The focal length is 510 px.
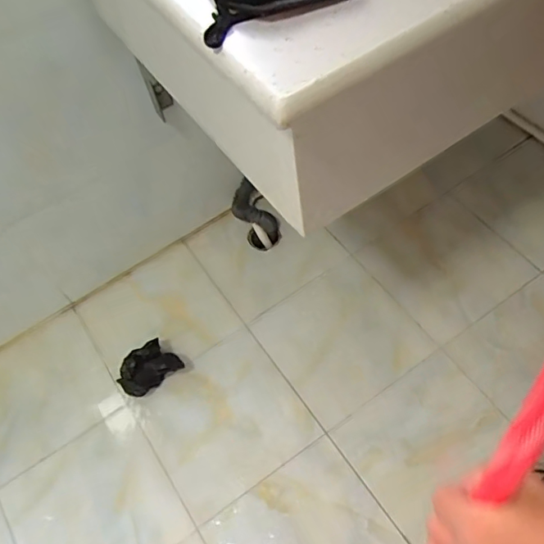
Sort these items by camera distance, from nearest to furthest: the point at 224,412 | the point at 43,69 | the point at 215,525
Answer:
1. the point at 43,69
2. the point at 215,525
3. the point at 224,412

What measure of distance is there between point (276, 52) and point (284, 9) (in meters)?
0.045

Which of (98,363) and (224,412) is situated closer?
(224,412)

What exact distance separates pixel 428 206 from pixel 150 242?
67.7 cm

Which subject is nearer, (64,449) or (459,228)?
(64,449)

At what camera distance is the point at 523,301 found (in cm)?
105.4

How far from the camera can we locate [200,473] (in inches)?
38.01

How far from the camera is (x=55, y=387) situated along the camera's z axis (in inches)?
43.75

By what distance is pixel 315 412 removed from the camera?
3.294 feet

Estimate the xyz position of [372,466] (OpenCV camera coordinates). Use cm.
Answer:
(19.1, 36.9, 93.3)

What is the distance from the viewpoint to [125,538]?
0.915 meters

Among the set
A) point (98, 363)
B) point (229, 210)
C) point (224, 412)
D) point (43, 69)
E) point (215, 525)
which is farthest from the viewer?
point (229, 210)

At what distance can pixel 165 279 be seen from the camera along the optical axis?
1207 millimetres

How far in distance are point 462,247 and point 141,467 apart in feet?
2.772

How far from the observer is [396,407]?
98.3 centimetres

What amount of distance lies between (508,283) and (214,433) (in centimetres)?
70.8

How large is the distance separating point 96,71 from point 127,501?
0.754 metres

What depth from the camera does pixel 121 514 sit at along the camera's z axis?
93.6 centimetres

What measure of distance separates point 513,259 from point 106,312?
91.2 cm

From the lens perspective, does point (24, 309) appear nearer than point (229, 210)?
Yes

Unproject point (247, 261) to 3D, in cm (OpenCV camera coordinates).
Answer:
(-5.7, -2.1, 121.3)

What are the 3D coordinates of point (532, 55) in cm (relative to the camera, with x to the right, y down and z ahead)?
(30.1, -24.8, 59.7)

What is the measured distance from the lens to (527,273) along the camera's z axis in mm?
1109
